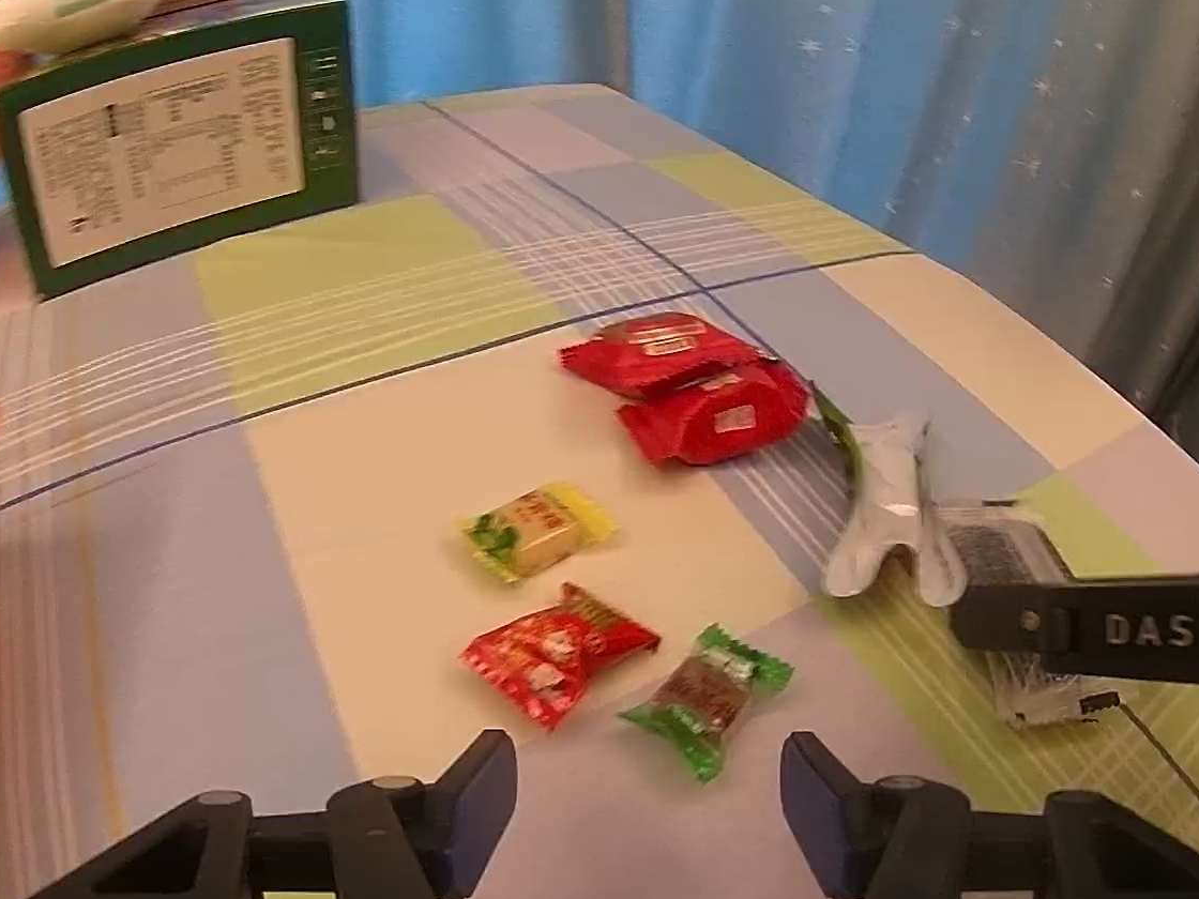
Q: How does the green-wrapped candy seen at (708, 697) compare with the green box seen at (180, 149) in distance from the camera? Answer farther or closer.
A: Closer.
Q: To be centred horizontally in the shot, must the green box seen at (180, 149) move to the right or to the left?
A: Right.
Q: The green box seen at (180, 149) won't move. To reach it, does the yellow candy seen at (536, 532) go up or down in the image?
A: Up.
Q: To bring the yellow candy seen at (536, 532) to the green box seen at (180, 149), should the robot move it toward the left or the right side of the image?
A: Left.
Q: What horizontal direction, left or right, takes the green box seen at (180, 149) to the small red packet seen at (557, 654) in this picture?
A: Right.
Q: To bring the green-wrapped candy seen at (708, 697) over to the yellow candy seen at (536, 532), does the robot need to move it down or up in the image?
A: Up.
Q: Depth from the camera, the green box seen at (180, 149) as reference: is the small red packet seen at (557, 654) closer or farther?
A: Closer.
